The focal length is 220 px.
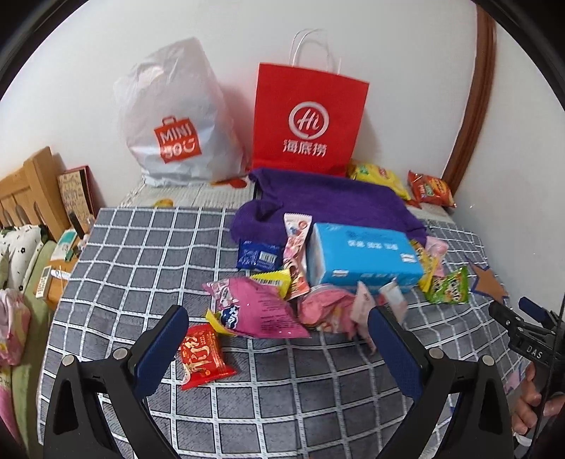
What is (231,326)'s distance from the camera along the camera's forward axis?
0.191m

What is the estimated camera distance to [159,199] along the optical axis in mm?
395

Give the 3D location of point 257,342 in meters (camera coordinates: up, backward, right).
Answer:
(-0.104, -0.216, -0.022)

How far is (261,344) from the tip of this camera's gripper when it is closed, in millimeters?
112

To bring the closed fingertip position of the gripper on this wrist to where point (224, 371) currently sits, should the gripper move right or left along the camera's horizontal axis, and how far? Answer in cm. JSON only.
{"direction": "left", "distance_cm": 5.1}

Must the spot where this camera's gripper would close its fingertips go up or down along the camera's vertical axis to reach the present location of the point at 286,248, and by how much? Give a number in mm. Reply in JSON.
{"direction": "up", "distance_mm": 31}

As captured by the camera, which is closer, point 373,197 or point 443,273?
point 443,273

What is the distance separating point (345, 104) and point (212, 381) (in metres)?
0.512

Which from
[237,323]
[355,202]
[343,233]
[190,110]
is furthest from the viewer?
[355,202]

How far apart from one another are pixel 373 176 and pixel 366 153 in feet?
0.350

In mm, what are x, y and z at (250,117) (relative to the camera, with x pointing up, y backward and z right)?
(320, -472, -70)

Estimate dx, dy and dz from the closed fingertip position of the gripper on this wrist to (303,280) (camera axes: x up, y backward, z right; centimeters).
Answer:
(-0.6, -12.0, 3.0)

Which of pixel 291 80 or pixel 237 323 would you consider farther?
pixel 291 80

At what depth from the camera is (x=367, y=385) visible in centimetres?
18.4

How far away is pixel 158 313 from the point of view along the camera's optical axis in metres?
0.223

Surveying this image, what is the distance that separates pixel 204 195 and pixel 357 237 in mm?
306

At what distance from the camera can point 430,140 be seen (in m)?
0.519

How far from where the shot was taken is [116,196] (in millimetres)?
582

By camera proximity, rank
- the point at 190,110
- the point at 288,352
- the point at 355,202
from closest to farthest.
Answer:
1. the point at 288,352
2. the point at 190,110
3. the point at 355,202

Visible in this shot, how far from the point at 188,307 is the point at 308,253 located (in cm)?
17.9

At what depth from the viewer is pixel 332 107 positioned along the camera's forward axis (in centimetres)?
37.5

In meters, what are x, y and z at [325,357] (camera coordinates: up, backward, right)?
(-0.122, -0.209, 0.051)

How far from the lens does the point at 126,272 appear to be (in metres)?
0.256

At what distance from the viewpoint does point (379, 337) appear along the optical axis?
3.50 inches

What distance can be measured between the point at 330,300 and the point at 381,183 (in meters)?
0.418

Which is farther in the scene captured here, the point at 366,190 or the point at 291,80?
the point at 366,190

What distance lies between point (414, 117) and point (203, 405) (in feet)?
2.580
